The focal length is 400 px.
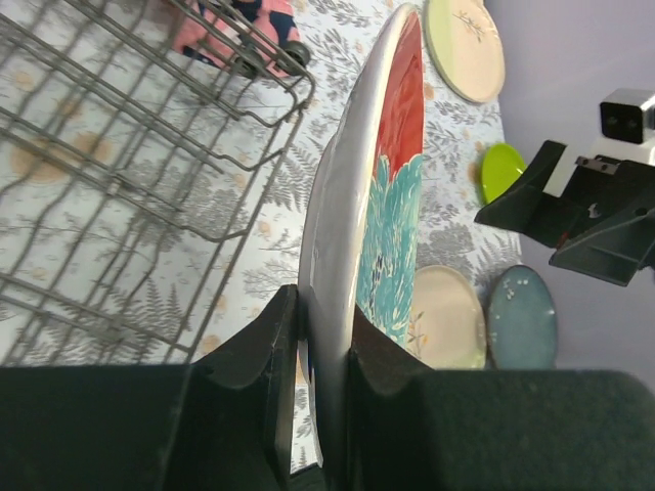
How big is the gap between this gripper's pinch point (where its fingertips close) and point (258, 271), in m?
0.293

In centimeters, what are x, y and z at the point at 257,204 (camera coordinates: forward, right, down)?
(44.3, -6.8, -5.0)

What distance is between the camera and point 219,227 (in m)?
0.416

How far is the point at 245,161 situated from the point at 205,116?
0.201 feet

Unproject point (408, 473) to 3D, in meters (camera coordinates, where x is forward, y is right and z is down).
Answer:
(0.039, 0.009, 0.022)

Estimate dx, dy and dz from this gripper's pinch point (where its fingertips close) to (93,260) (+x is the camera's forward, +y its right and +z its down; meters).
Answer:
(0.197, -0.195, -0.008)

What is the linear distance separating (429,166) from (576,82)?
1.066ft

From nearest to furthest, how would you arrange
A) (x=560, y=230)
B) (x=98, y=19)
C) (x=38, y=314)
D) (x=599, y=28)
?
1. (x=38, y=314)
2. (x=98, y=19)
3. (x=560, y=230)
4. (x=599, y=28)

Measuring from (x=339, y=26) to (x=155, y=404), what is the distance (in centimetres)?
60.2

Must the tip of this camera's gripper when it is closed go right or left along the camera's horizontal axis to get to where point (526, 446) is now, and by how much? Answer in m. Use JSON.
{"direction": "right", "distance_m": 0.017}

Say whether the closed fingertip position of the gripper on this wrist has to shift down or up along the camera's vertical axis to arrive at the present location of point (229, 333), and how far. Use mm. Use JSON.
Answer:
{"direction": "down", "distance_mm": 69}

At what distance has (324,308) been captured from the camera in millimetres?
99

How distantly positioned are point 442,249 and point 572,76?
0.398 metres

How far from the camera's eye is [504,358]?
2.096 ft

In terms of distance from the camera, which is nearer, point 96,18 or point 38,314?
point 38,314

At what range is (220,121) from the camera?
42.7cm

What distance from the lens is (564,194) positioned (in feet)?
1.335

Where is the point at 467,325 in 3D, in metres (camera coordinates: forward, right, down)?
(0.621, 0.229, 0.119)

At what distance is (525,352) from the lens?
67.5 cm

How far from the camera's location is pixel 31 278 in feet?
1.049

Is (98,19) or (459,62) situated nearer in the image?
(98,19)

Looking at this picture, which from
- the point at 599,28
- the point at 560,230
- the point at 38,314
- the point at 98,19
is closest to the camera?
the point at 38,314

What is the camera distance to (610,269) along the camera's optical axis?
33.6cm

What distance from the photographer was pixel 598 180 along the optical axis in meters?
0.381

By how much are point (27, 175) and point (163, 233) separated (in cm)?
11.7

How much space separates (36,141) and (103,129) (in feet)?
0.177

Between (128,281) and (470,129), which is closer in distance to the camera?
(128,281)
